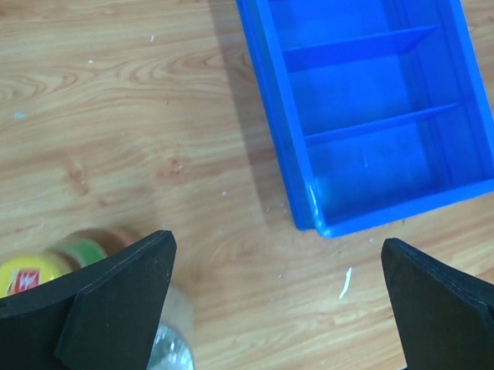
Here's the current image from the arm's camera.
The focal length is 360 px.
**Question:** How far past the fingertips, in the pointing direction, is the blue plastic tray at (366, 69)?
Options: 1120 mm | 150 mm | 293 mm | 573 mm
**Answer:** 293 mm

**Question:** Figure out whether the blue plastic tray lies left or right of the hand.
Options: left | right
**Answer:** right

